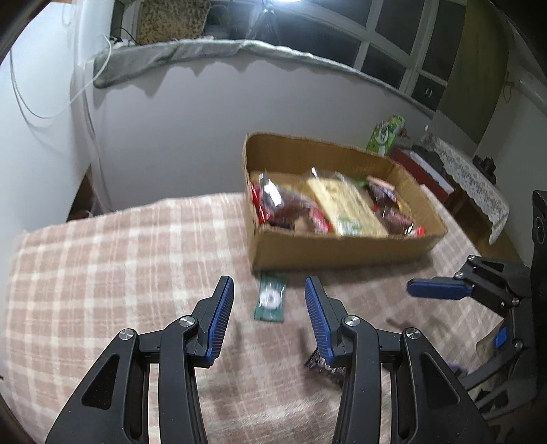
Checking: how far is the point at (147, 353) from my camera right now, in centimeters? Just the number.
6.0

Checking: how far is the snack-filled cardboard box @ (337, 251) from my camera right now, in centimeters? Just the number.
17.6

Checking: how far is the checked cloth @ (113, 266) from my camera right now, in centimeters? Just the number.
16.4

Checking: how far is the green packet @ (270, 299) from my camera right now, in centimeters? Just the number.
17.6

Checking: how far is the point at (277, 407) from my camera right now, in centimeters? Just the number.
11.6

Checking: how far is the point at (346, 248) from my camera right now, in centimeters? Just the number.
17.4

